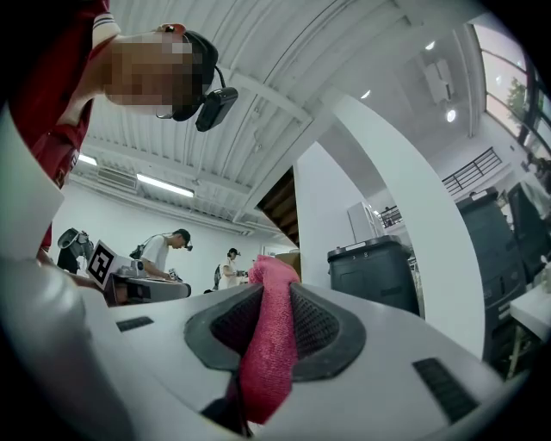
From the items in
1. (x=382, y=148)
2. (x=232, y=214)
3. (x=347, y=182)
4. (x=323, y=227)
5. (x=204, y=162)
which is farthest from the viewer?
(x=232, y=214)

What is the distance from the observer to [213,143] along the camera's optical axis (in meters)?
1.723

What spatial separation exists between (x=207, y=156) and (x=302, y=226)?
6.395 feet

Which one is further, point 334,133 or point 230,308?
point 334,133

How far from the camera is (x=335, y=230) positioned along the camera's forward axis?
1.511 metres

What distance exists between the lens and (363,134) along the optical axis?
633 millimetres

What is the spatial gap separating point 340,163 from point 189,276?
4674 millimetres

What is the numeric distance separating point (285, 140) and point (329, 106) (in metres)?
0.728

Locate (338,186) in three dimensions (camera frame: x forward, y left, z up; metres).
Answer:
(2.219, -1.133, 0.611)

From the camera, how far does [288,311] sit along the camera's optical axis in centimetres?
9.6

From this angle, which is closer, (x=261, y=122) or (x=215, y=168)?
(x=261, y=122)

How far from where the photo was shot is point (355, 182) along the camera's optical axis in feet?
10.914

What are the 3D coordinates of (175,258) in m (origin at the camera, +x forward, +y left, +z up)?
(2.712, 2.579, -0.992)

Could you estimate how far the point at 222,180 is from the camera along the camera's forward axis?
2.349 meters

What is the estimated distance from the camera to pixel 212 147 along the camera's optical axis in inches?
70.50

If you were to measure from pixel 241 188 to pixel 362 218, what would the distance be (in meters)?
2.223

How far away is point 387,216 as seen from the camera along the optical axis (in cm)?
433.1
